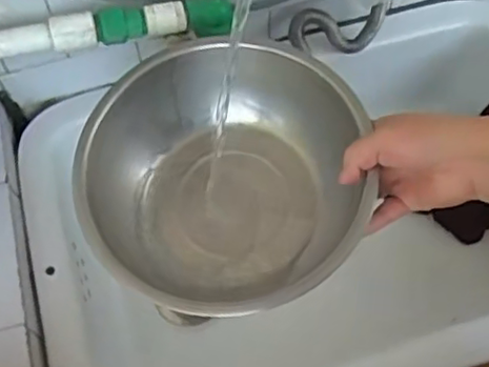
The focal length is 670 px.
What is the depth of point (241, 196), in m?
0.509
